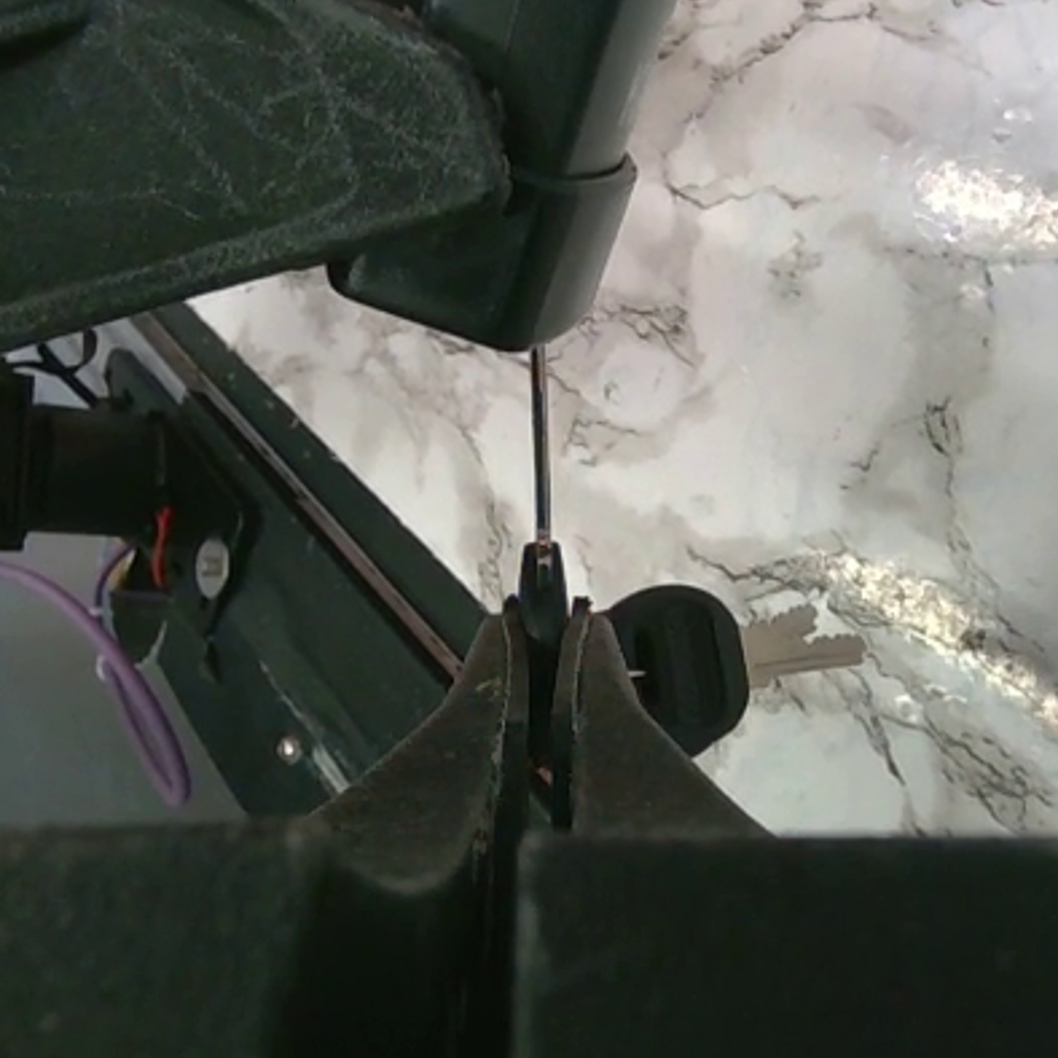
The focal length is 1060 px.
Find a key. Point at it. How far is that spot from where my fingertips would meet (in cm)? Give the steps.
Where the fingertips would meet: at (557, 639), depth ≈ 14.9 cm
Key: at (782, 643), depth ≈ 26.7 cm
Forward = object depth - fingertip depth = 26.7 - 14.9 = 11.8 cm
Right of the fingertips ≈ 5.2 cm
Down from the fingertips ≈ 1.7 cm
Distance = √(forward² + right² + down²) = √(11.8² + 5.2² + 1.7²) = 13.0 cm
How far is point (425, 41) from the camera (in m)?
0.08
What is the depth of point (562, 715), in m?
0.10
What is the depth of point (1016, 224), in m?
0.23
